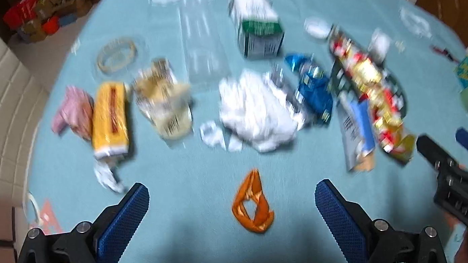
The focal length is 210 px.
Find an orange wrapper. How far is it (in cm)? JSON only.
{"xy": [252, 203], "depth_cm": 16.7}
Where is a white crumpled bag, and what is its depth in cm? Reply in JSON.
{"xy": [255, 111], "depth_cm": 17.5}
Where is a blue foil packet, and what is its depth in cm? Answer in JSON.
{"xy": [312, 91], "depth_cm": 17.8}
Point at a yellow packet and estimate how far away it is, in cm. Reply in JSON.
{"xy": [110, 118], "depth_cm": 16.9}
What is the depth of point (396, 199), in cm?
16.7
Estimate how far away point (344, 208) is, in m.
0.080
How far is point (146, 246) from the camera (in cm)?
14.6
